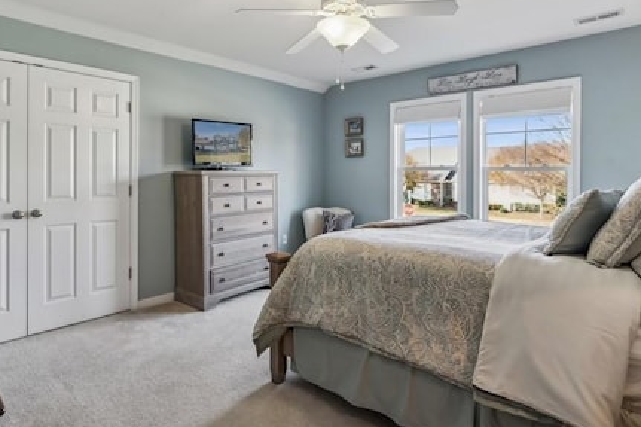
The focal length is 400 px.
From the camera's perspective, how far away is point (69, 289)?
10.5 ft

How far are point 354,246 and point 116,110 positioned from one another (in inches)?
102

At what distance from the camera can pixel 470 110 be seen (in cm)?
435

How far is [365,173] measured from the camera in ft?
17.3

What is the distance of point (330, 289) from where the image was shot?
7.01ft

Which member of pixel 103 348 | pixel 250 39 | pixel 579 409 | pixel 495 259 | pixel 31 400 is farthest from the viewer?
pixel 250 39

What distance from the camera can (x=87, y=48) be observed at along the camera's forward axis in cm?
314

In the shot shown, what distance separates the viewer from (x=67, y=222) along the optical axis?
10.4 ft

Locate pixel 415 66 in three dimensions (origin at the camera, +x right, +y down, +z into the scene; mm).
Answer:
(1104, -1742, 4576)

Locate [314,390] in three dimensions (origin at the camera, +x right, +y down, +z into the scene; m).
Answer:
(-0.04, 1.00, 2.36)

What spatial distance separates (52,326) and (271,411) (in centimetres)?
212

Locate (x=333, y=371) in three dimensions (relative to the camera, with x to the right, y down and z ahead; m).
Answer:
(0.06, 0.82, 2.19)

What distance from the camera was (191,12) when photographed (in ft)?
9.52

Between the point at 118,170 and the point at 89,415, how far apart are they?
81.3 inches

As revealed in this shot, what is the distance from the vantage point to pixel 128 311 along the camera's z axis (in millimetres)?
3581

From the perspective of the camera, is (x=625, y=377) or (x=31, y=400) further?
(x=31, y=400)

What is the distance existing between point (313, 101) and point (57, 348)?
4.03m

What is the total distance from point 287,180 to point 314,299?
3089 millimetres

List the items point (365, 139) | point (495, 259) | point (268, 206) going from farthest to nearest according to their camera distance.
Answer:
point (365, 139) → point (268, 206) → point (495, 259)

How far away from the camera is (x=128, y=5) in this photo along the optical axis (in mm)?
2757

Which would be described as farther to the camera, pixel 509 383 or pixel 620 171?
pixel 620 171

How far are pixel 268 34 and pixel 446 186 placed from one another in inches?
105

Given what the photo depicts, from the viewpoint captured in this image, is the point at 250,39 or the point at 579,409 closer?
the point at 579,409
